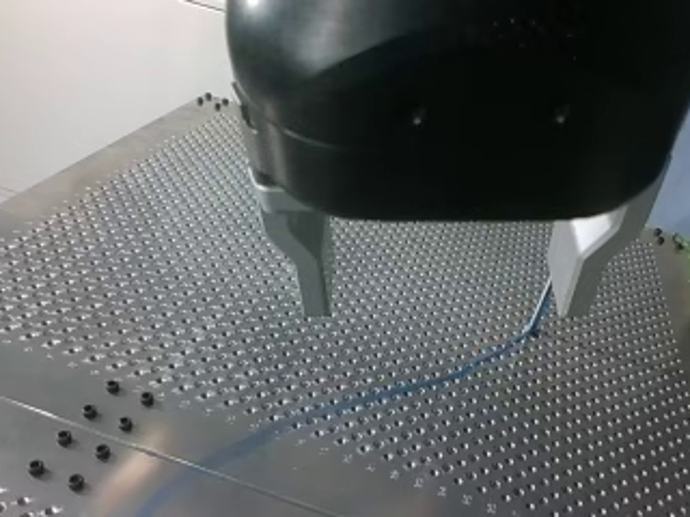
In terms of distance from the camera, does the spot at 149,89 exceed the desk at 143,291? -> Yes
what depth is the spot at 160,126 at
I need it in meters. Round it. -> Depth: 1.00 m.
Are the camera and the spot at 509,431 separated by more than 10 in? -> Yes
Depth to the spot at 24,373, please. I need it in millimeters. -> The spot at 24,373 sits about 540 mm away.
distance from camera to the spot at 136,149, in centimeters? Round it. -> 92 cm.
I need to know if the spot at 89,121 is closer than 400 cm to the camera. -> Yes
